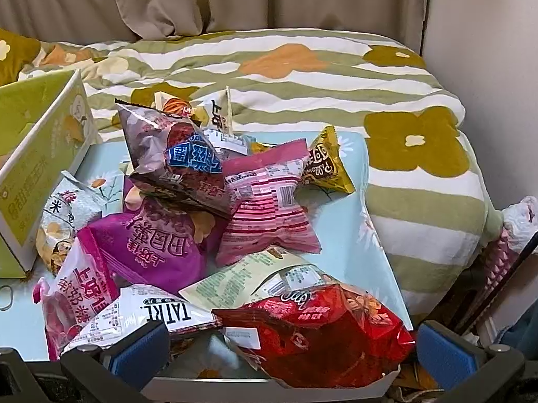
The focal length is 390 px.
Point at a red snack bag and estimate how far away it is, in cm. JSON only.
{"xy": [317, 336], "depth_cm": 22.3}
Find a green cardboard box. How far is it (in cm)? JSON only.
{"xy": [23, 104], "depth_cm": 50.1}
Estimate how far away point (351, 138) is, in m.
0.548
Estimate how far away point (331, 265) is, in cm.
39.8
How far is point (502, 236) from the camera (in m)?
0.824
